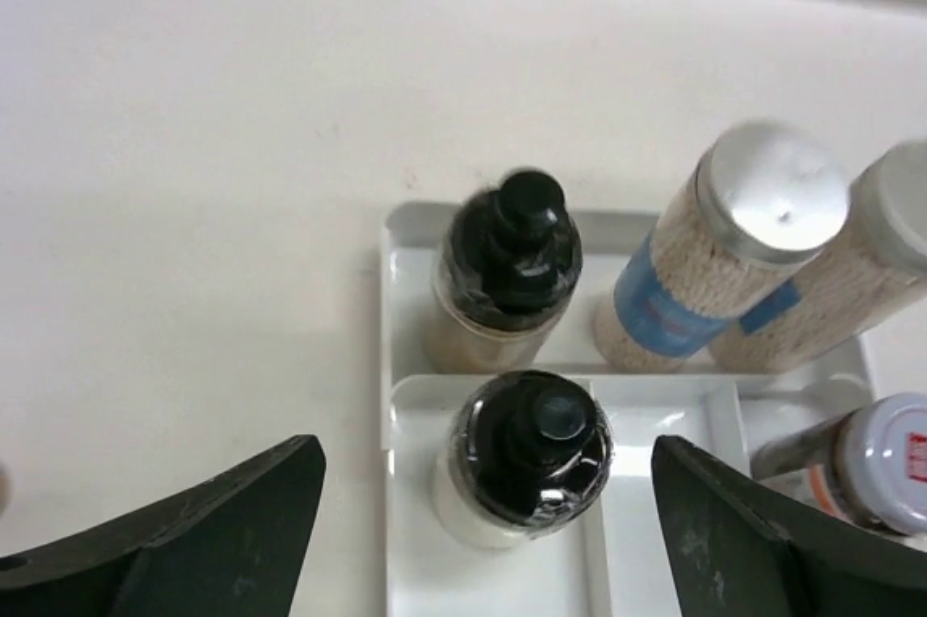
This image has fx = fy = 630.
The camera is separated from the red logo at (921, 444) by 0.269 metres.
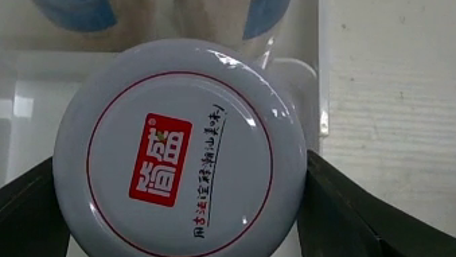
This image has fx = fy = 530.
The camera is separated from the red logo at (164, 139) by 0.127 metres.
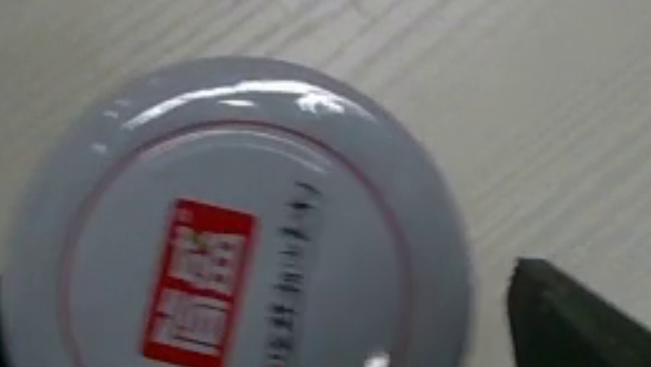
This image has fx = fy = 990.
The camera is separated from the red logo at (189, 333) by 0.129 metres.
